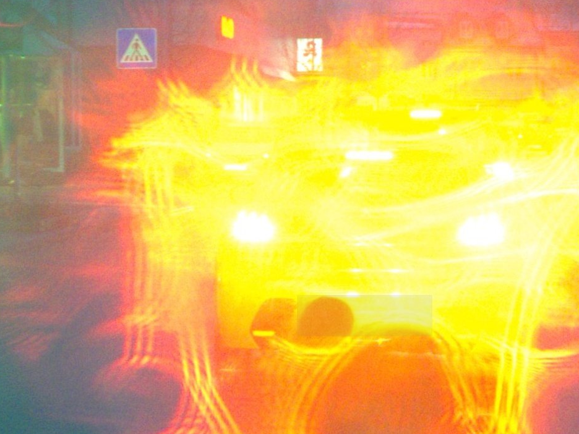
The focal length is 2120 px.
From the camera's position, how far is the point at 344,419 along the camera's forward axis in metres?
11.1

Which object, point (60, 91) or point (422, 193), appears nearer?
point (422, 193)

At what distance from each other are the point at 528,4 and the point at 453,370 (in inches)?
870

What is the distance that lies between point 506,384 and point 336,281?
1046mm

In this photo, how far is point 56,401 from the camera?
11246mm

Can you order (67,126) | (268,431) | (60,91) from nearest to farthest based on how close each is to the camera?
(268,431) < (60,91) < (67,126)

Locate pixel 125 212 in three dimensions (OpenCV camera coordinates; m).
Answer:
(-3.07, -0.07, 39.75)

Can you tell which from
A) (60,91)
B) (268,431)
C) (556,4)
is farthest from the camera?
(60,91)

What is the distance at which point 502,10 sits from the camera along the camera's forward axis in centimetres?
3262

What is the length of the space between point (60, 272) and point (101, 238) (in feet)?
3.26

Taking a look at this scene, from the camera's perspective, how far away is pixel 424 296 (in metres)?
11.1

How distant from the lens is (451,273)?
11.2 metres

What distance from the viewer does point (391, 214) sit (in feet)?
36.6

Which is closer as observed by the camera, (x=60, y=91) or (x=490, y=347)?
(x=490, y=347)

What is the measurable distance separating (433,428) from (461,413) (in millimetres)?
166

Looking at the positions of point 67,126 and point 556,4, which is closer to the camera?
point 556,4

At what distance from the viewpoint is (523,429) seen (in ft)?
36.4

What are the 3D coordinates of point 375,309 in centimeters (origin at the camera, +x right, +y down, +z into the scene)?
(45, 48, 1107)

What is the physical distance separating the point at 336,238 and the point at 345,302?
334mm

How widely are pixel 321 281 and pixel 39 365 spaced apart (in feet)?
8.60

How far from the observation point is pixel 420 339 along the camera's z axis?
11071mm

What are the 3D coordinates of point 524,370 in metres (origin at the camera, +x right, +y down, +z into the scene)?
(1.24, 0.81, 11.23)

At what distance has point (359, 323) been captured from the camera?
11.1 m
